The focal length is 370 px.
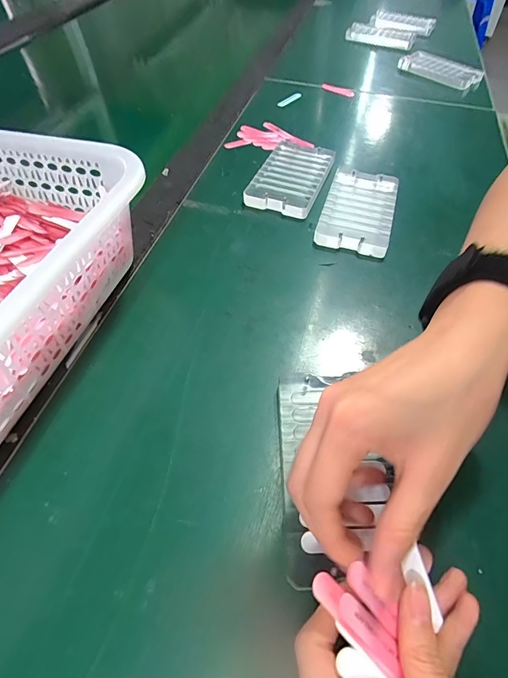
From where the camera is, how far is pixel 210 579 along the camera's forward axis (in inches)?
7.56

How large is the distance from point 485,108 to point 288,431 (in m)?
0.528

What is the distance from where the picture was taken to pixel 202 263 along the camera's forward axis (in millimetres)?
333

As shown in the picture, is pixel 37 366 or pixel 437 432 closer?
pixel 437 432

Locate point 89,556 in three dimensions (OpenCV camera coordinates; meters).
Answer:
(-0.085, 0.113, 0.200)

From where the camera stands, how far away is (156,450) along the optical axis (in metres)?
0.233

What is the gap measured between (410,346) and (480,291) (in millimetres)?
43

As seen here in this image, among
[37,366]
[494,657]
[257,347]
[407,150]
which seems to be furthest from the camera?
[407,150]

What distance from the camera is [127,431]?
0.242 meters

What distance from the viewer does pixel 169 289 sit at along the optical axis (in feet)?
1.025

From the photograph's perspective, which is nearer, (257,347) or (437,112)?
(257,347)

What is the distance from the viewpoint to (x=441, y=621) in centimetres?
15.5

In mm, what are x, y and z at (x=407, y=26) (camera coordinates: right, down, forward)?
(267, -541, 633)

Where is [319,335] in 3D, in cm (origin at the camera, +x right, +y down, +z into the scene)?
(5.1, -0.3, 28.4)

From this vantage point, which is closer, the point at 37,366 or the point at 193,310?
the point at 37,366

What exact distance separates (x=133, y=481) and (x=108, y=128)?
5.899ft

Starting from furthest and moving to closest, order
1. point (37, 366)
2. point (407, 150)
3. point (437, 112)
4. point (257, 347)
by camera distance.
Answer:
point (437, 112)
point (407, 150)
point (257, 347)
point (37, 366)

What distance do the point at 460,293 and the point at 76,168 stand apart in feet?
0.963

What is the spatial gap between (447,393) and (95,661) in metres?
0.198

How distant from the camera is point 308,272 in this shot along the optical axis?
1.057 ft

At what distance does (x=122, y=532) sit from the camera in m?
0.206

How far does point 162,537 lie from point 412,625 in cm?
12.8

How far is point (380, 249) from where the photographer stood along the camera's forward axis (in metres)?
0.333
